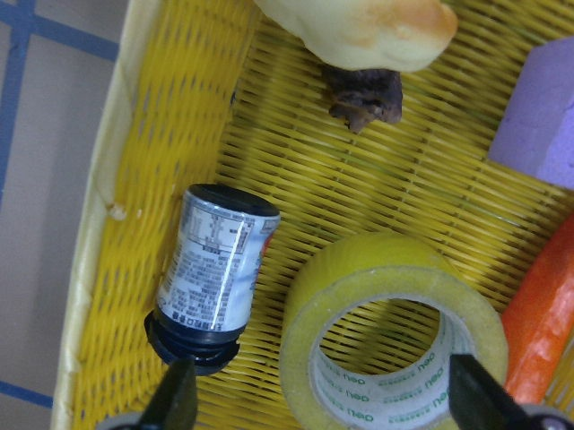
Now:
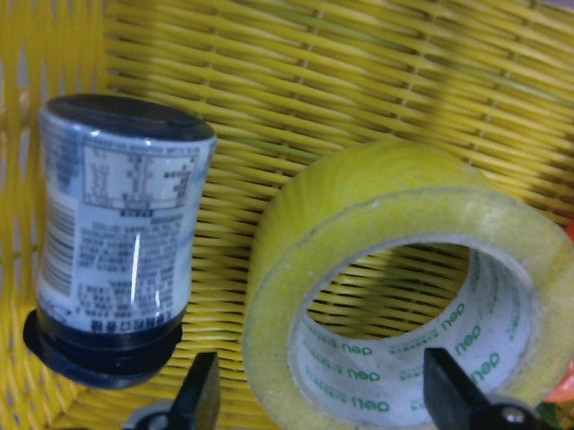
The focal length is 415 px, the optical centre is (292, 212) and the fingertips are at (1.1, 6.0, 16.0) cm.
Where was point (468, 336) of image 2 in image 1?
[434, 375]
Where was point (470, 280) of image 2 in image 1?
[439, 336]
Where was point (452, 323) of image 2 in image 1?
[425, 367]
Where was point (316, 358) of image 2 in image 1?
[325, 378]
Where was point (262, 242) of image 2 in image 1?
[296, 290]
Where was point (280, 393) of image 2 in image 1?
[299, 393]
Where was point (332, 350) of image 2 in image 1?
[336, 376]
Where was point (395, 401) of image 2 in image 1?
[378, 416]
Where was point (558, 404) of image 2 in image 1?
out of view
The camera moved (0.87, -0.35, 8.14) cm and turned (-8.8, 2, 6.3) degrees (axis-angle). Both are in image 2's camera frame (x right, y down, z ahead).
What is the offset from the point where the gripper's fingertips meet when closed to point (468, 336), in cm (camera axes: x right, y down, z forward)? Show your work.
Same point in image 1: (434, 375)
Lens distortion: small
With the camera's turn undone = (434, 375) rotated by (8.8, -2, -6.3) degrees = (425, 289)
Disparity in y = 289 - 336 = -47 px
Pixels from centre = 289 - 212 = 77 px
Depth = (focal length * move down - pixels from centre * move ahead) / disparity = (415 * (-0.35) - 77 * 8.14) / (-47) = (-145.25 - 626.78) / (-47) = -772.03 / (-47) = 16.4 cm
Right of the camera = (x - centre x) * depth / focal length = (468 - 292) * 16.4 / 415 = 7.0 cm
Down from the camera = (y - centre y) * depth / focal length = (336 - 212) * 16.4 / 415 = 4.9 cm
Offset = (right, down, depth) - fingertips = (7.0, 4.9, 16.4) - (1.1, 6.0, 16.0) = (5.9, -1.1, 0.4) cm
Between the fingers? no
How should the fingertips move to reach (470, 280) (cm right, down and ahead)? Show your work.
Same point in image 1: (439, 336)
Lens distortion: small
With the camera's turn undone = (439, 336) rotated by (8.8, -2, -6.3) degrees = (428, 253)
Disparity in x = 428 - 470 = -42 px
Pixels from centre = 428 - 292 = 136 px
Depth = (focal length * move right - pixels from centre * move ahead) / disparity = (415 * 0.87 - 136 * 8.14) / (-42) = (361.05 - 1107.04) / (-42) = -745.99 / (-42) = 17.8 cm
Right of the camera = (x - centre x) * depth / focal length = (470 - 292) * 17.8 / 415 = 7.6 cm
Down from the camera = (y - centre y) * depth / focal length = (280 - 212) * 17.8 / 415 = 2.9 cm
Offset = (right, down, depth) - fingertips = (7.6, 2.9, 17.8) - (1.1, 6.0, 16.0) = (6.5, -3.1, 1.8) cm
Between the fingers? no
